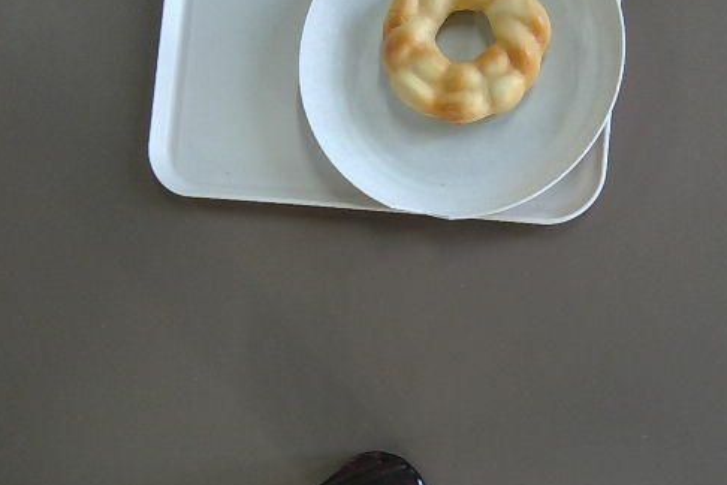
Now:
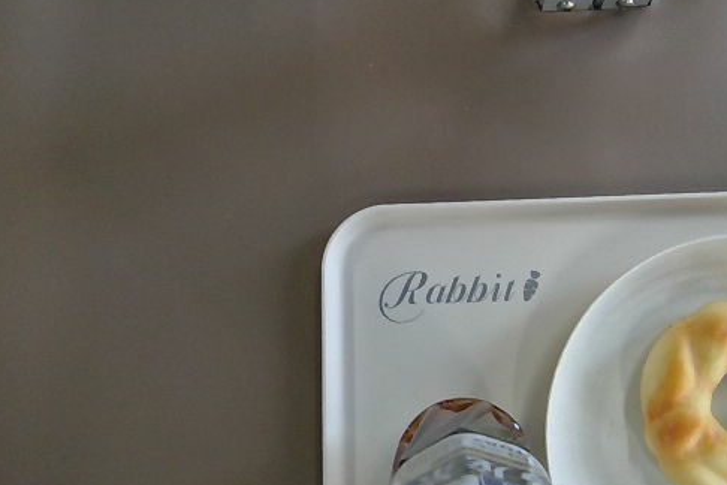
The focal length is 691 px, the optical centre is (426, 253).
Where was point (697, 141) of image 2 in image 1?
out of view
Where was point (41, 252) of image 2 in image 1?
out of view
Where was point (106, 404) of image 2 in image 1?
[25, 28]
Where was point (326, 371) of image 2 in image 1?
[168, 5]
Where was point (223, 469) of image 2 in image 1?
[96, 78]
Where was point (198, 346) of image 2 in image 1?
out of view
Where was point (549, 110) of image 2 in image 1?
out of view
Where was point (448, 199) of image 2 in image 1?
out of view
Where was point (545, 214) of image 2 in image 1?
out of view
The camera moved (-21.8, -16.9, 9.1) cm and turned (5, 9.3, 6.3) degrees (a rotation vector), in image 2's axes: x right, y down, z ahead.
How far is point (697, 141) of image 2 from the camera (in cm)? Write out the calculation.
In image 1: out of view, so can't triangulate
Depth ~ 37.7 cm
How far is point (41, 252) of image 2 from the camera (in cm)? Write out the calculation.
In image 1: out of view, so can't triangulate
Depth ~ 39.0 cm
